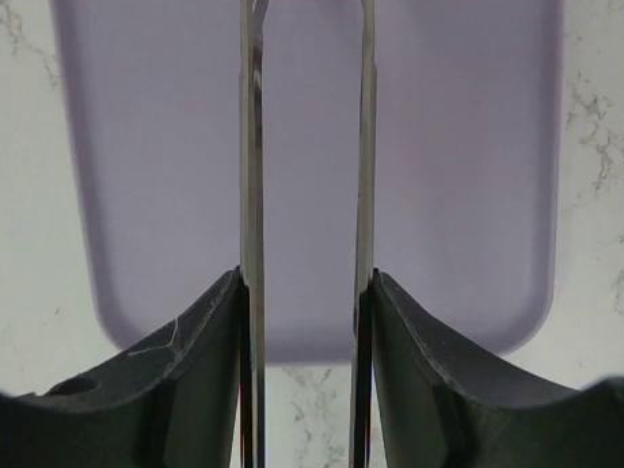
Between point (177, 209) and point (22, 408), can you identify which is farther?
point (177, 209)

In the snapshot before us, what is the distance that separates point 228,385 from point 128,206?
0.167m

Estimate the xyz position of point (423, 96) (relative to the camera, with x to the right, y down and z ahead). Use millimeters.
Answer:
(51, -63, 240)

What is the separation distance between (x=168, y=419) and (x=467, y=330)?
22.0 cm

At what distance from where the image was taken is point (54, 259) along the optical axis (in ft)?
0.889

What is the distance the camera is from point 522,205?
0.819 ft

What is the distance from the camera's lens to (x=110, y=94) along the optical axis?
0.808ft

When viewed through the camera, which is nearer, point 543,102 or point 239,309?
point 239,309

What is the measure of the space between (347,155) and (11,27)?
0.554 ft

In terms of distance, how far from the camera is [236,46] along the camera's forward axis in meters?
0.238

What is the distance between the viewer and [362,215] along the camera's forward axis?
254 mm

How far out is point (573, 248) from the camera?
257 millimetres

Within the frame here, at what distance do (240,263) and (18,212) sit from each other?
0.380 feet

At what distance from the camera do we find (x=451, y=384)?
0.073m

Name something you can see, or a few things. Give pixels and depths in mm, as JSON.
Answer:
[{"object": "flat lilac tray", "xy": [153, 87], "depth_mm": 244}]

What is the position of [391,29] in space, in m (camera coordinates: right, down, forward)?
(0.035, -0.092, 0.233)

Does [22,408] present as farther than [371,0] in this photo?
No

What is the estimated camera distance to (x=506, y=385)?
7.3cm
